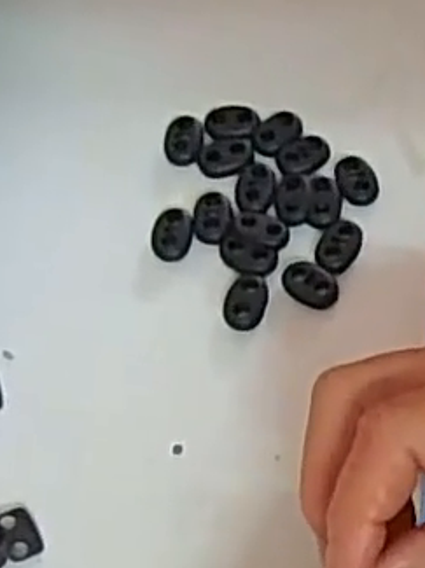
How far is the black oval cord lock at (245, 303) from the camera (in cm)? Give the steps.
Endpoints: (245, 275), (245, 331)
Physical size ≈ 2.0 cm
Size in the image = 331 − 275 = 56 px
Focal length ≈ 1000 px
Depth = focal length × physical size ÷ size in the image = 1000 × 2.0 ÷ 56 = 35.7 cm
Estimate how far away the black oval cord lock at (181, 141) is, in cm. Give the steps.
Endpoints: (183, 115), (183, 166)
Physical size ≈ 2.0 cm
Size in the image = 166 − 115 = 51 px
Depth = focal length × physical size ÷ size in the image = 1000 × 2.0 ÷ 51 = 39.2 cm
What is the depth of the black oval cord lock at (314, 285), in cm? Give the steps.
Endpoints: (284, 269), (335, 302)
Physical size ≈ 2.2 cm
Size in the image = √((335 − 284)² + (302 − 269)²) = 61 px
Depth = focal length × physical size ÷ size in the image = 1000 × 2.2 ÷ 61 = 36.1 cm
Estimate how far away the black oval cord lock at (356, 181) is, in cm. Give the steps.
Endpoints: (356, 156), (356, 205)
Physical size ≈ 1.9 cm
Size in the image = 205 − 156 = 49 px
Depth = focal length × physical size ÷ size in the image = 1000 × 1.9 ÷ 49 = 38.8 cm
